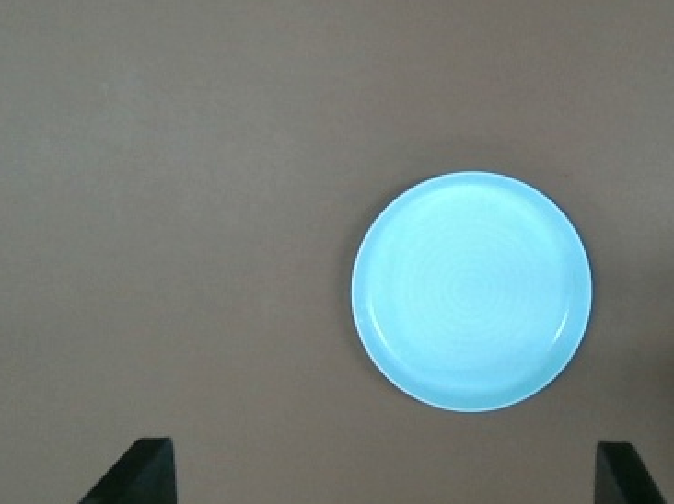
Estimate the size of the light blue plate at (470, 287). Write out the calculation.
Physical size ≈ 18.5 cm
Edges: (471, 173), (471, 411)
Size in the image = 411 - 173 = 238 px
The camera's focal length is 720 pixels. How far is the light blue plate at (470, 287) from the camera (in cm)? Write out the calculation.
Depth = focal length × physical size / size in the image = 720 × 18.5 / 238 = 56.0 cm
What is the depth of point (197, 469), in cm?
56.1
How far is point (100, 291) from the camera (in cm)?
55.8
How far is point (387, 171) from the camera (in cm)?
56.6
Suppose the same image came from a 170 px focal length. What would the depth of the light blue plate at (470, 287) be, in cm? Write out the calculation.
Depth = focal length × physical size / size in the image = 170 × 18.5 / 238 = 13.2 cm
